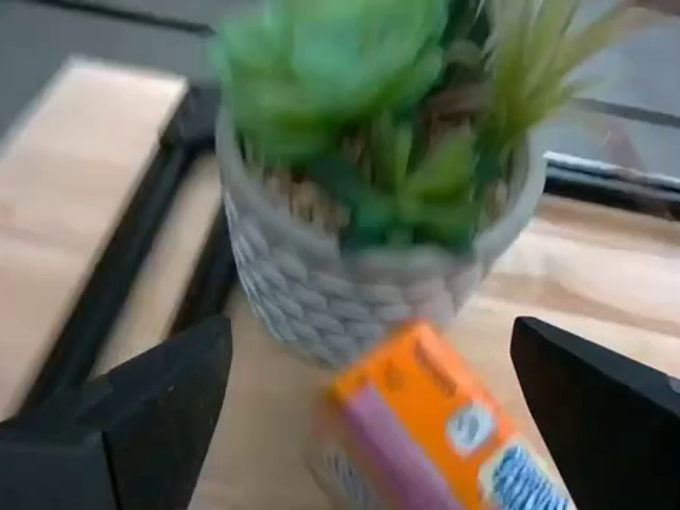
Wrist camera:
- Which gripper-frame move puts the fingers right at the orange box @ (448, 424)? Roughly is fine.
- right: 2 cm / down: 3 cm / forward: 1 cm
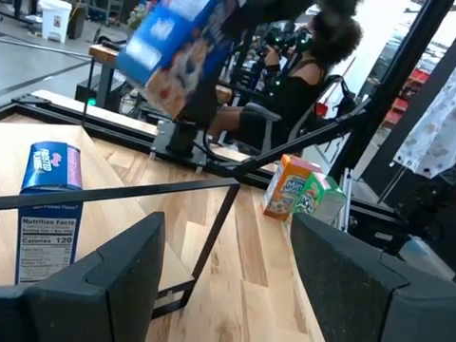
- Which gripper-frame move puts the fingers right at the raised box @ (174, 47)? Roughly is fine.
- left: 4 cm / up: 7 cm / forward: 20 cm
